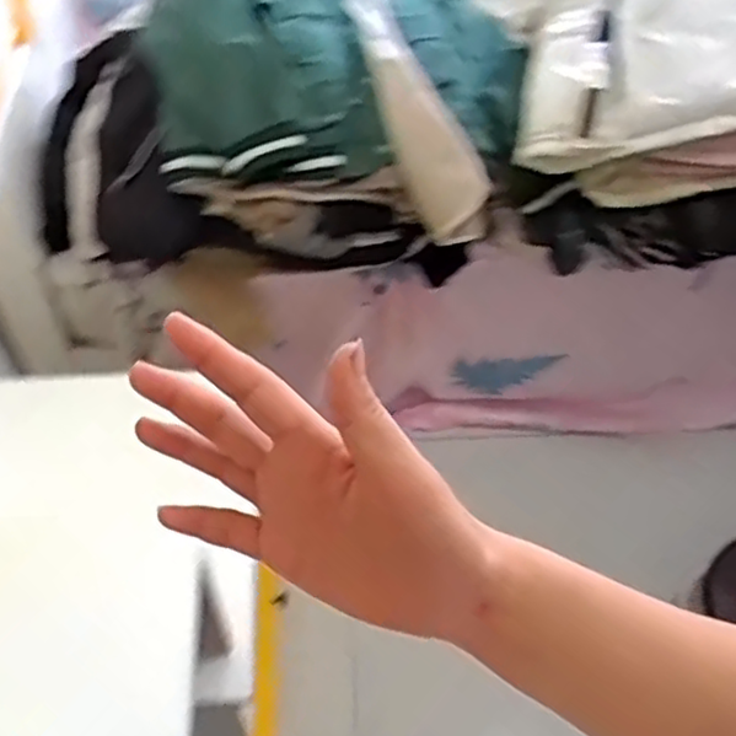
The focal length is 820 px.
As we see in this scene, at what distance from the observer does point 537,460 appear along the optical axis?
1743 mm

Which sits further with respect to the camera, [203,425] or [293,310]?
[293,310]

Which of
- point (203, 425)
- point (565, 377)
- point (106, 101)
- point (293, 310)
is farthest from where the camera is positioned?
point (565, 377)

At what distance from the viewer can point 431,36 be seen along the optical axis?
1.248 metres

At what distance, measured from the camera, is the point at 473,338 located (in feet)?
5.111

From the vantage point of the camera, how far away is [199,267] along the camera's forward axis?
1352mm

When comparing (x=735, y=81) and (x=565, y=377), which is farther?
(x=565, y=377)

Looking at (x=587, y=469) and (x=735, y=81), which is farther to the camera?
(x=587, y=469)

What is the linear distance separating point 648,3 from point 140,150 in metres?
0.723

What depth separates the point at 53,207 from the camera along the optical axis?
1.306 meters

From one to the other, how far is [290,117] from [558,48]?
38.6cm

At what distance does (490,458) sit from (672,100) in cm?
83.4

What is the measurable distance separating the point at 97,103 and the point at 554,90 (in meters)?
0.660

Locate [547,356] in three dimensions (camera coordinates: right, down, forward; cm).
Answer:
(33.2, -1.9, 158.9)

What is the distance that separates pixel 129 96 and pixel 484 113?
1.692 ft

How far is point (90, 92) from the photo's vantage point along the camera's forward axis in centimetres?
123.1

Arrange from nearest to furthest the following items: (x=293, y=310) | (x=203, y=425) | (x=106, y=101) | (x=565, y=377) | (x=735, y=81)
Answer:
(x=203, y=425) → (x=735, y=81) → (x=106, y=101) → (x=293, y=310) → (x=565, y=377)

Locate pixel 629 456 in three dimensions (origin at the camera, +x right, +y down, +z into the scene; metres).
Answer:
(0.525, 0.182, 1.727)

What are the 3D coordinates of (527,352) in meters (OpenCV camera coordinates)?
(0.295, -0.028, 1.585)

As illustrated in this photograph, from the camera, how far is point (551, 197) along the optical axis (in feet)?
4.032

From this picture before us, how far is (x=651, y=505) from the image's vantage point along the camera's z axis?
68.06 inches

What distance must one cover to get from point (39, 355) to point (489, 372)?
0.849 metres

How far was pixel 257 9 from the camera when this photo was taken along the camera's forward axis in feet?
4.016
